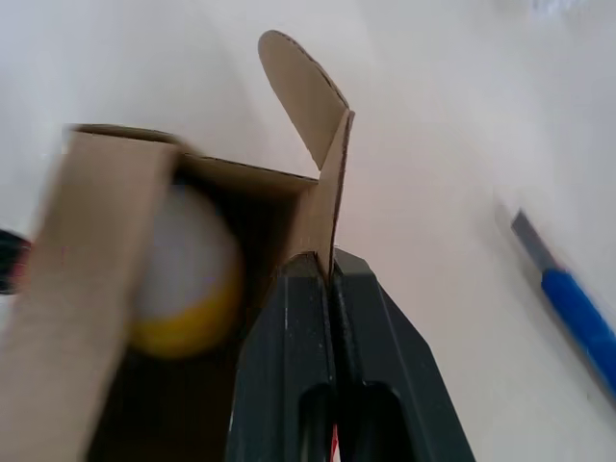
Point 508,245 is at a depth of 18 cm.
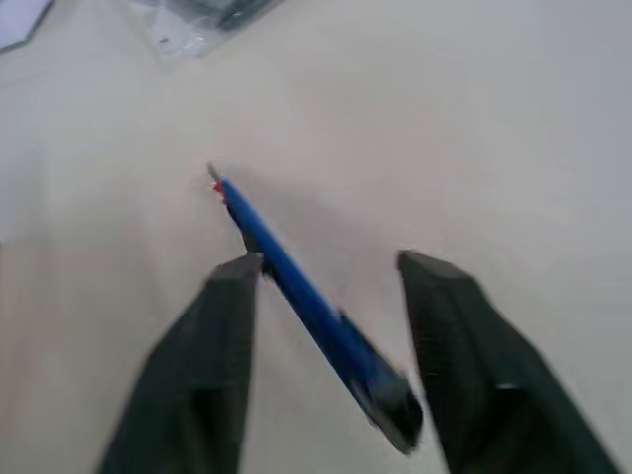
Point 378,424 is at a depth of 9 cm.
